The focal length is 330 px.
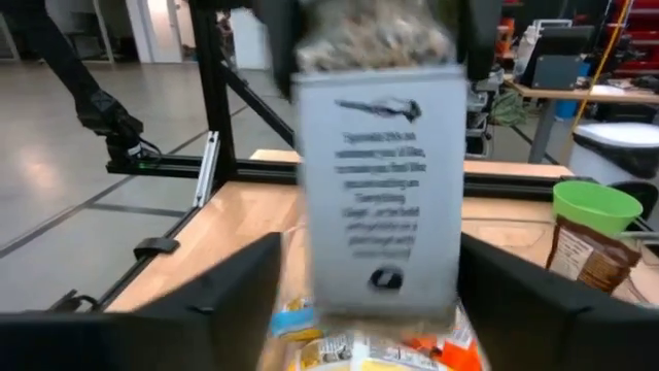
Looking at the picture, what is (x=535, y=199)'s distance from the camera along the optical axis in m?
0.62

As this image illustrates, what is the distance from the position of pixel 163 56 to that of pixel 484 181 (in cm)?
585.4

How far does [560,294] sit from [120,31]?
21.465ft

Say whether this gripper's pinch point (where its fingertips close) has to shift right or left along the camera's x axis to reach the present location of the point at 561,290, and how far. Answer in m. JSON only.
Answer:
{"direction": "right", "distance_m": 0.035}

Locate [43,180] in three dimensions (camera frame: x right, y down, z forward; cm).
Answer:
(-218.8, -5.0, 250.4)

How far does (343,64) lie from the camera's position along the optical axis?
0.261 feet

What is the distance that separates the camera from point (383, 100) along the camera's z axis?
3.10 inches

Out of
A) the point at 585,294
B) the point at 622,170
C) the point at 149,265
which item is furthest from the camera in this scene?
the point at 622,170

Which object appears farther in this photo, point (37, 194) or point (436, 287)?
point (37, 194)

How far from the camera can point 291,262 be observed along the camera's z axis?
47.1 centimetres

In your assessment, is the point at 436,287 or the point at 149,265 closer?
the point at 436,287

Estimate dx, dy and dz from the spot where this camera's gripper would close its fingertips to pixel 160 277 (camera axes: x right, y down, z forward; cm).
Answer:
(-24.0, 10.3, 33.5)

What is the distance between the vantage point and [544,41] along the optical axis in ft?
6.05

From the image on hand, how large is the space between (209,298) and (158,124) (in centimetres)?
377.8

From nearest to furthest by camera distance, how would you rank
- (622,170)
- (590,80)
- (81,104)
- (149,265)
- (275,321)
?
(275,321) → (149,265) → (81,104) → (622,170) → (590,80)

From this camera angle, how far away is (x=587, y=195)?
0.57 metres

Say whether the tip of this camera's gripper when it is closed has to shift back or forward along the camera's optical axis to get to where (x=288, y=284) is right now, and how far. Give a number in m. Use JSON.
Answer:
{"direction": "forward", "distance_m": 0.323}

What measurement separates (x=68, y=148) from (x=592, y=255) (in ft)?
12.76

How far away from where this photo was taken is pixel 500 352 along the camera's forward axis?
78mm

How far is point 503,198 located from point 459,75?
631 millimetres

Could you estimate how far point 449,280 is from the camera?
87 mm

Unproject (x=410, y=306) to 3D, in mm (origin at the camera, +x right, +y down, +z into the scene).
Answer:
(21, 32, 89)

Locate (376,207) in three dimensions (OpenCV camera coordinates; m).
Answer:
(0.011, 0.005, 0.084)

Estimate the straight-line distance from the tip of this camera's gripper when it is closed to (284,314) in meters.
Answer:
0.20

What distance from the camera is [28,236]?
1874 millimetres

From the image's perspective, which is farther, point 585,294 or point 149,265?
point 149,265

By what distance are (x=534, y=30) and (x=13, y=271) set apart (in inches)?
120.89
